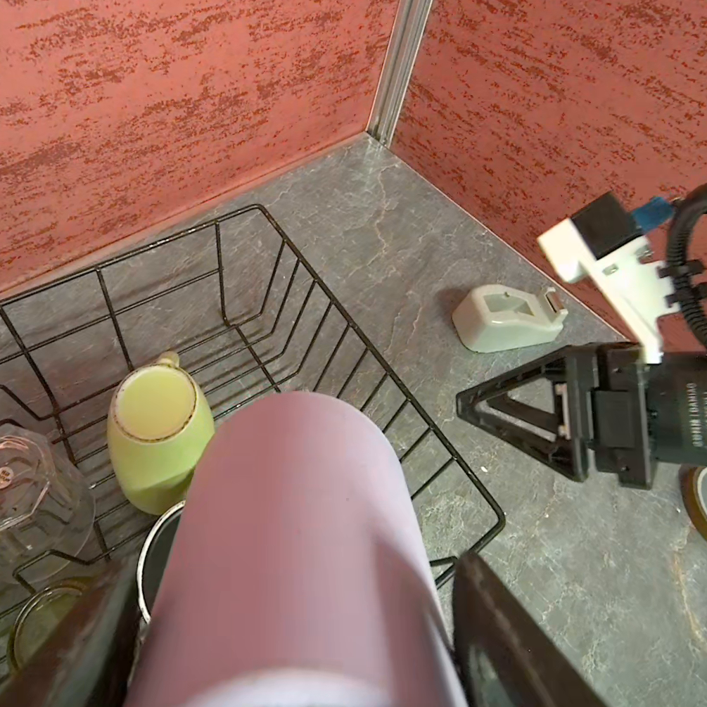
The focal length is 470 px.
Q: Placing cropped thumbnails of the pale green mug and the white tape dispenser side by side in their original left-to-right order, which would be at the right end, the white tape dispenser or the pale green mug?
1) the pale green mug
2) the white tape dispenser
A: 2) the white tape dispenser
Q: In the image, which direction should the pale green mug be nudged to increase its distance from the white tape dispenser, right or left?
1) left
2) right
A: 1) left
Q: If the white tape dispenser were perfectly sharp in this shot, would any blur on the pale green mug come from it being behind the focus or in front of the focus?
1) behind the focus
2) in front of the focus
A: 2) in front of the focus
Q: If a portrait-mode effect kept the foreground crisp and blurred the background, which of the white tape dispenser or the pale green mug would end up sharper?
1) the pale green mug
2) the white tape dispenser
A: 1) the pale green mug
